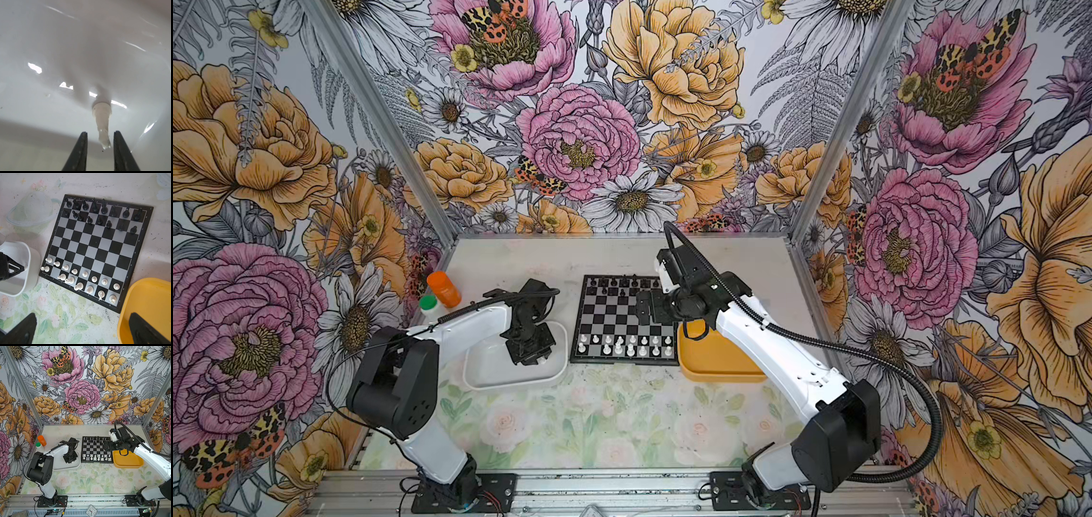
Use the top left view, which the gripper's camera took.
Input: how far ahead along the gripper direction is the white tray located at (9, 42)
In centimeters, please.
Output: 2.3 centimeters
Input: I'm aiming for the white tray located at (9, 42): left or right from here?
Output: Left
